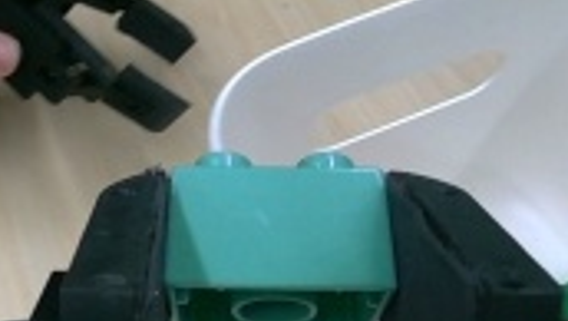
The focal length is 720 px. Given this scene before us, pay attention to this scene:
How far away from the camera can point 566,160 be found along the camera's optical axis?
1.058ft

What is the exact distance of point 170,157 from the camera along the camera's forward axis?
38.1 centimetres

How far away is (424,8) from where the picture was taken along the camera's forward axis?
0.789 feet

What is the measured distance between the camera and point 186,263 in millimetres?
95

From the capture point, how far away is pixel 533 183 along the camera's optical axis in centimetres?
34.2

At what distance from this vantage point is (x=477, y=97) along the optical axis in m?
0.296

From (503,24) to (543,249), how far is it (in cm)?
12.5

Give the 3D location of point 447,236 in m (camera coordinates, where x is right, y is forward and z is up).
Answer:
(0.019, 0.085, -0.009)

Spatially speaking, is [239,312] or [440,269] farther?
[239,312]

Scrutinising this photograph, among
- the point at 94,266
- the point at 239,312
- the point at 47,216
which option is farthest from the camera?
the point at 47,216

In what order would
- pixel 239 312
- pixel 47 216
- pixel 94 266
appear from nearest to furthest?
pixel 94 266 → pixel 239 312 → pixel 47 216

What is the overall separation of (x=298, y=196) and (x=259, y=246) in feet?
0.033

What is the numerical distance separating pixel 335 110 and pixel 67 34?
153mm

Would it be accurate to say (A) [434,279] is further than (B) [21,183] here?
No

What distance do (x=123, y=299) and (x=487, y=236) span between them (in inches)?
1.67

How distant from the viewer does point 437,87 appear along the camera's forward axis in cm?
41.5

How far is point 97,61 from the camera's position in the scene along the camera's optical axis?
32.5 cm

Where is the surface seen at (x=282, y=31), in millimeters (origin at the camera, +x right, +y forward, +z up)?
(-2, 440, 78)

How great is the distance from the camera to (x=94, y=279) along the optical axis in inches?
2.80

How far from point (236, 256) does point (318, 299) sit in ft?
0.076

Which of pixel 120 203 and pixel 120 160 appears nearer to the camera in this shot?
pixel 120 203

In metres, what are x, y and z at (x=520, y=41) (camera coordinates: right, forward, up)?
(0.087, 0.279, 0.044)
